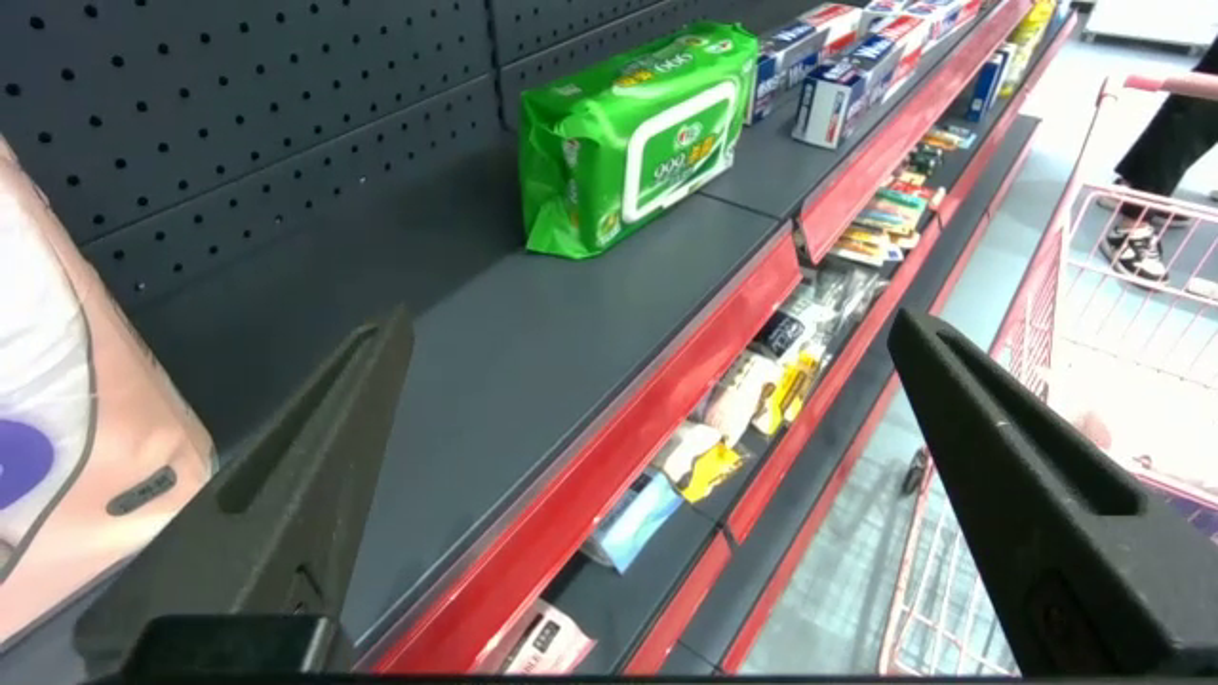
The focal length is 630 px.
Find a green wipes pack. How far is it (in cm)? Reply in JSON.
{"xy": [630, 134], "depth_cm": 38.9}
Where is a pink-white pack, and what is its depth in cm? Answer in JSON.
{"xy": [77, 421], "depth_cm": 24.0}
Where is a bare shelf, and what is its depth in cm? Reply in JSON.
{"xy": [571, 333], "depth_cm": 38.3}
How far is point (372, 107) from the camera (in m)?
0.50
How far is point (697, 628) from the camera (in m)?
1.03
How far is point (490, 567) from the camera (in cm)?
28.9
